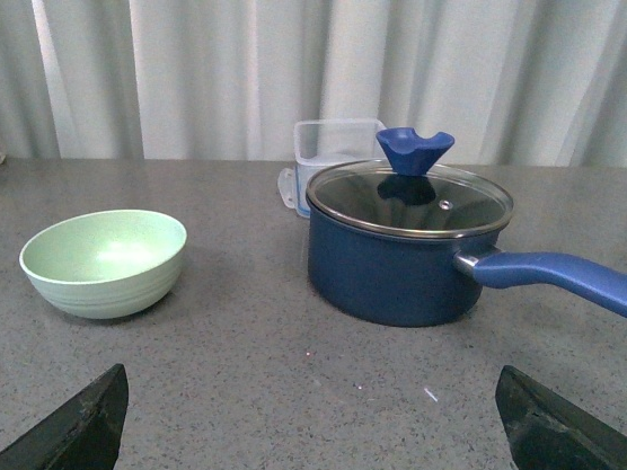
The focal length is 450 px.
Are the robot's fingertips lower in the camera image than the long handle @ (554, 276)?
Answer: yes
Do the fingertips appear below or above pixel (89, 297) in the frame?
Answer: below
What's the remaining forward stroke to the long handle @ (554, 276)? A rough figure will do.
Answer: roughly 15 centimeters
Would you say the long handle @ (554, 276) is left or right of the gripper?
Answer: right
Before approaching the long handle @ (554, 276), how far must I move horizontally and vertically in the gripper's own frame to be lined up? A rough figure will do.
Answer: right by 16 centimeters, down by 6 centimeters
